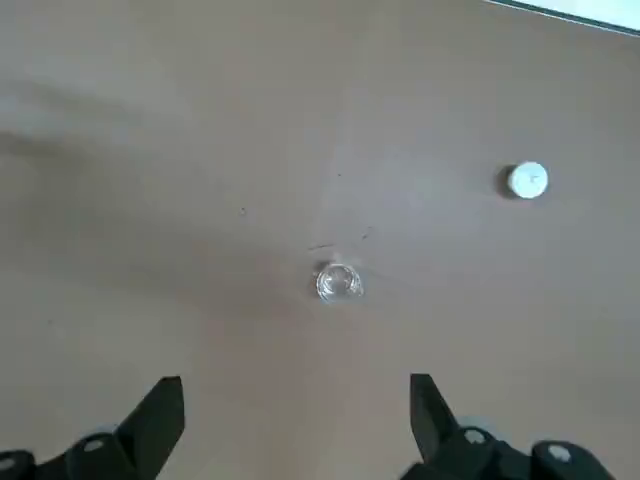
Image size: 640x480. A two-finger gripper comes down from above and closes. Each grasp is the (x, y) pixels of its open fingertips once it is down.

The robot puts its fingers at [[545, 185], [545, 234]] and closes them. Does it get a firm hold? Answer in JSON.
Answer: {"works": false, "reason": "slips"}

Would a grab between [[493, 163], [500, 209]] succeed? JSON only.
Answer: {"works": false, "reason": "slips"}

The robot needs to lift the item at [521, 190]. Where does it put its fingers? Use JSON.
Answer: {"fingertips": [[516, 159], [523, 205]]}

